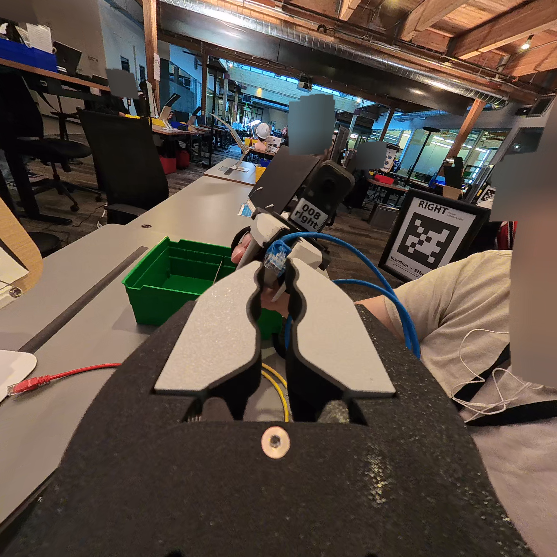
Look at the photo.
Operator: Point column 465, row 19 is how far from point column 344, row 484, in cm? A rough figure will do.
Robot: About 681 centimetres
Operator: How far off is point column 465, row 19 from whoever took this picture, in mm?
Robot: About 4024 millimetres
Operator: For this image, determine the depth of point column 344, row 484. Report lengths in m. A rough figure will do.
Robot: About 0.04 metres
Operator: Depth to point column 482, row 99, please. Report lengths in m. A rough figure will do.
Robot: About 4.88 metres
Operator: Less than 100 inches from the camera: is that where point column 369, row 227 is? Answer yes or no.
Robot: No
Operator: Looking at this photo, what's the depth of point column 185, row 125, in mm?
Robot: About 4725 millimetres
